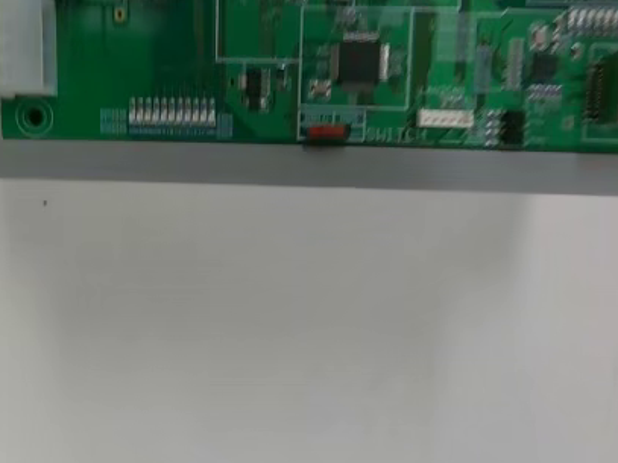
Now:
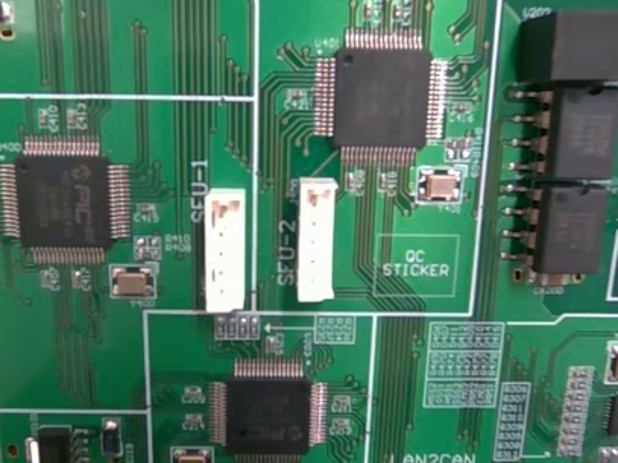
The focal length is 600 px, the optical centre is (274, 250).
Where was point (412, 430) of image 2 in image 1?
[431, 72]
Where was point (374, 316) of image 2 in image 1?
[411, 9]
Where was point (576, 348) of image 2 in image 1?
[513, 28]
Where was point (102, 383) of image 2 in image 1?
[279, 45]
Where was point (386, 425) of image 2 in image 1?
[418, 70]
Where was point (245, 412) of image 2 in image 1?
[348, 58]
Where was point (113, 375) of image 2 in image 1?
[284, 41]
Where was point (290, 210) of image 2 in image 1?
out of view
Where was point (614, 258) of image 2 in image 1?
out of view
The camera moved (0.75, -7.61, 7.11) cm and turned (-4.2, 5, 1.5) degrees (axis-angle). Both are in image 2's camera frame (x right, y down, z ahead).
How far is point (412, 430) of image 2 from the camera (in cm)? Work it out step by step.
In image 1: (431, 72)
Lens distortion: small
With the camera's turn undone = (431, 72) rotated by (4.2, -5, -1.5) degrees = (374, 23)
Parallax in y = 23 - 430 = -407 px
Pixels from centre = 23 - 250 = -227 px
Depth = (focal length * move down - pixels from centre * move ahead) / parallax = (600 * (-7.61) - (-227) * 7.11) / (-407) = (-4566 - (-1613.97)) / (-407) = -2952.03 / (-407) = 7.3 cm
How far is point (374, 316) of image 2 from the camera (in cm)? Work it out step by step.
In image 1: (411, 9)
Lens distortion: small
With the camera's turn undone = (411, 9) rotated by (4.2, -5, -1.5) degrees = (353, -42)
Parallax in y = -42 - 316 = -358 px
Pixels from centre = -42 - 250 = -292 px
Depth = (focal length * move down - pixels from centre * move ahead) / parallax = (600 * (-7.61) - (-292) * 7.11) / (-358) = (-4566 - (-2076.12)) / (-358) = -2489.88 / (-358) = 7.0 cm
